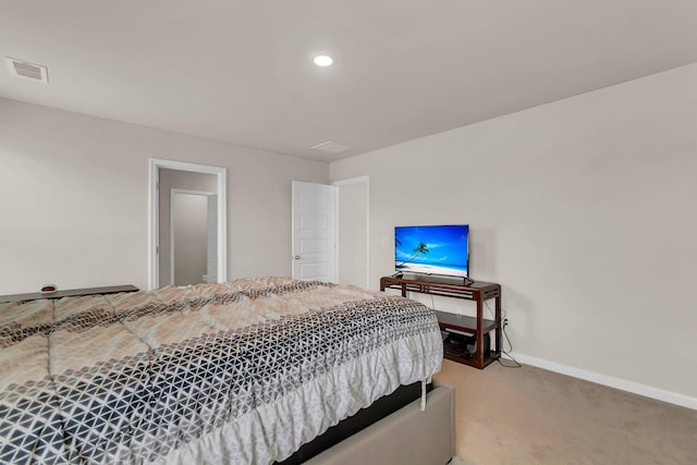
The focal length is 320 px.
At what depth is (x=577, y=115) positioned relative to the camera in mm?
2926

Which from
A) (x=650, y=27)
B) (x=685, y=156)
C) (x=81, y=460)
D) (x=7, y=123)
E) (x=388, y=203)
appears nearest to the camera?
(x=81, y=460)

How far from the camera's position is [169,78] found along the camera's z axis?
8.50 ft

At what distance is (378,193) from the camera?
4770 millimetres

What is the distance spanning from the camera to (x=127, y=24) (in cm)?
192

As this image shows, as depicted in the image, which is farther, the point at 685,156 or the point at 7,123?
the point at 7,123

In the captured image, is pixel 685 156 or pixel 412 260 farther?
pixel 412 260

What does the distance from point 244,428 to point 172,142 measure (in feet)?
12.6

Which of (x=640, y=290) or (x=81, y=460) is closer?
(x=81, y=460)

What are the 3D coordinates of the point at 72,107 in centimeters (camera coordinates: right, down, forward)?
(-277, -126, 317)

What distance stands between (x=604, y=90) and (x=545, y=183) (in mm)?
893

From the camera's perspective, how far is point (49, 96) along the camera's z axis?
2.93 metres

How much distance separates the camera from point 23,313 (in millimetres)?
1662

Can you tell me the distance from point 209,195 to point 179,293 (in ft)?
14.4

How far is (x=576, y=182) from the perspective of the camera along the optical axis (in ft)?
9.64

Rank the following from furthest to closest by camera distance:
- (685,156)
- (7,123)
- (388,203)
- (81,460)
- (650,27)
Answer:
(388,203)
(7,123)
(685,156)
(650,27)
(81,460)

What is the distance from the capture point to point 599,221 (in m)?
2.82

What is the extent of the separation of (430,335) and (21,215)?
3.92 metres

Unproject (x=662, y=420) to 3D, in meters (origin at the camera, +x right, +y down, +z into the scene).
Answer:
(2.20, 1.32, 2.21)

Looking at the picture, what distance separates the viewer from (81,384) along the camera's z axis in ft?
2.90

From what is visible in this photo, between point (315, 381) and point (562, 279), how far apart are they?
2.80m

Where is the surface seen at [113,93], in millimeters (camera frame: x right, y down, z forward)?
(-2112, -1254, 2844)

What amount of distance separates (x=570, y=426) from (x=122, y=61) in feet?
13.5
